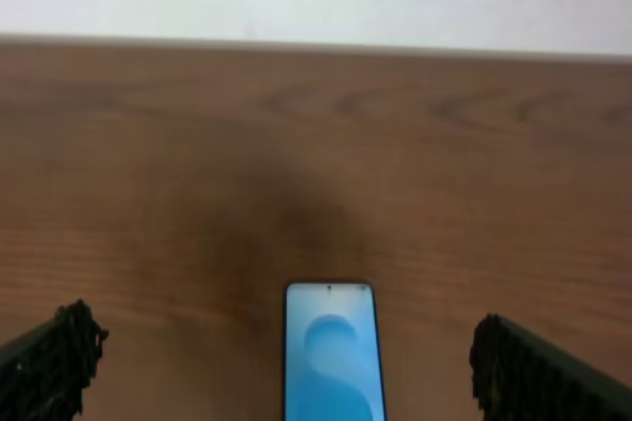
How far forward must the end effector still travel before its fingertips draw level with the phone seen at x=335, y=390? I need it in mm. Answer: 143
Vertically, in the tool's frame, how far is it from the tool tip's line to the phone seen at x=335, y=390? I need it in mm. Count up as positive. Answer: -199
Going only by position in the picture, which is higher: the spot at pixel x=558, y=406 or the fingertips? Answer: the fingertips
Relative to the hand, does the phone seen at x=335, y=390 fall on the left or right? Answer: right
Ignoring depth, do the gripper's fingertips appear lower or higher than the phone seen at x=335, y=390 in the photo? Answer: higher
